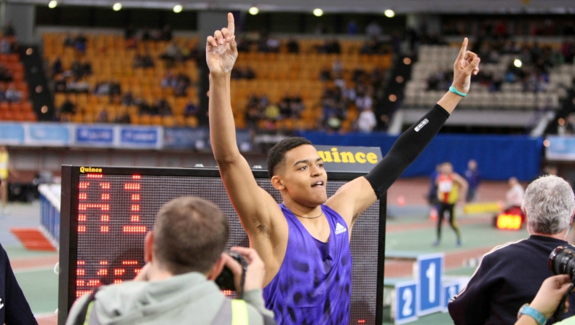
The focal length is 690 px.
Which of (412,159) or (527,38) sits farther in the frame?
(527,38)

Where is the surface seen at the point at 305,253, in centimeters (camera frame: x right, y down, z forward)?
(8, 42, 321)

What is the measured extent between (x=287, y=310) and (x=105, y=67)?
28339 mm

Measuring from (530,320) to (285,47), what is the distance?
29807 millimetres

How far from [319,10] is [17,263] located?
22.2m

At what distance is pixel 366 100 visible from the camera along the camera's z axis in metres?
28.2

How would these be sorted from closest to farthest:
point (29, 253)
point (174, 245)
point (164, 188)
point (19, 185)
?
point (174, 245) → point (164, 188) → point (29, 253) → point (19, 185)

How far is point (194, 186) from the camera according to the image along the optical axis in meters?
4.42

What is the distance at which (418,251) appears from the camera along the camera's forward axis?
47.9 ft

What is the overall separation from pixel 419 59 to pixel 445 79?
2387 millimetres

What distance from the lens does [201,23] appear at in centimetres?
3189

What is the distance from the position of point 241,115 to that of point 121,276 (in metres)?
23.8

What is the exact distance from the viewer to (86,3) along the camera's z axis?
30.4 m

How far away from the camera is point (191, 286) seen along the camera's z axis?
2.00 meters

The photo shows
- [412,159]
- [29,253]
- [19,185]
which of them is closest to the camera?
[412,159]

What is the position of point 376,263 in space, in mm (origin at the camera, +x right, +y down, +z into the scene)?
(599, 677, 4660)

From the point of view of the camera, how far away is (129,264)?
437 centimetres

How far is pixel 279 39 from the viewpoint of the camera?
3253 cm

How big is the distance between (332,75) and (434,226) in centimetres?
1174

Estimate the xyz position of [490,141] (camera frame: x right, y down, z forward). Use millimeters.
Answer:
(7026, -744, 24047)

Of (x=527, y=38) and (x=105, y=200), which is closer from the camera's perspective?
(x=105, y=200)

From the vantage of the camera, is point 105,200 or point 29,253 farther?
point 29,253

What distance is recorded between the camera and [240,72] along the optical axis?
29875 millimetres
